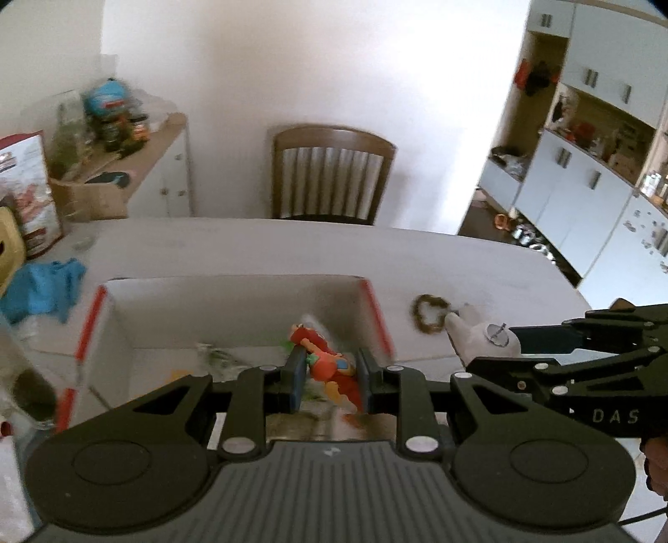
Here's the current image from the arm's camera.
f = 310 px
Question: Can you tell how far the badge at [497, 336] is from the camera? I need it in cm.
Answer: Roughly 17.0 cm

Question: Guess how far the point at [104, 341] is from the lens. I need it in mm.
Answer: Roughly 239 mm

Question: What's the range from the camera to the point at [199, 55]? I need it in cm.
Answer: Roughly 78.6 cm

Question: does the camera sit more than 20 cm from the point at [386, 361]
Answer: Yes

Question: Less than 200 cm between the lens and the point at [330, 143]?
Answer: Yes

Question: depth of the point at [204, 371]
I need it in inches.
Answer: Roughly 12.5 in

